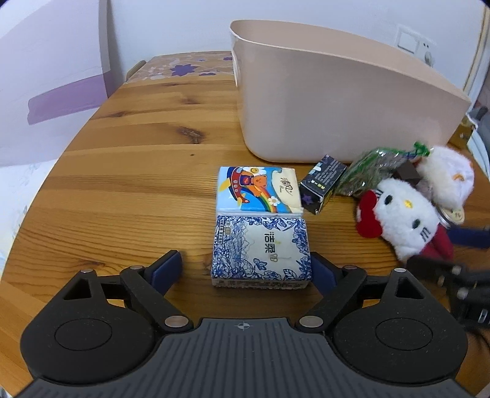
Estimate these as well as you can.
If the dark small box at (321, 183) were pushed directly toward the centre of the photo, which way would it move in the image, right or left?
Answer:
Left
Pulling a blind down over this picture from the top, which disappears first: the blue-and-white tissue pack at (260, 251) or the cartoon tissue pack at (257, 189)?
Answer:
The cartoon tissue pack
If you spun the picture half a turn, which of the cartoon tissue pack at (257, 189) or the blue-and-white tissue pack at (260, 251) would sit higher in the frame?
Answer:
The blue-and-white tissue pack
